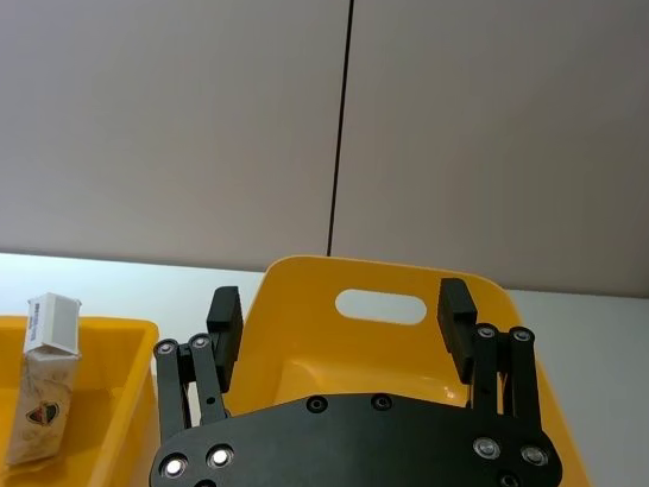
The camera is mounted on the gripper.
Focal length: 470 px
Compute the depth of the surface at (485, 454) in camera coordinates. [centimeters]
10.6
From where this photo was taken, how far away is the surface at (575, 485), in centimeters?
25.2
Relative to the camera, is the surface at (606, 45) farther off than the surface at (547, 316)? Reply YES or NO.
NO
Tell me the distance between the camera and the surface at (591, 112). [centimeters]
45.2
What depth would a depth sensor at the camera report for the surface at (461, 87), in centimeters?
44.6
Estimate how far from the lens the surface at (527, 291) is. [centimeters]
58.1
Checking: how far is the surface at (547, 316) from the surface at (527, 291), in centimeters?
5.0
Distance between the surface at (606, 45) and the surface at (591, 112) please
[centimeters]
6.3
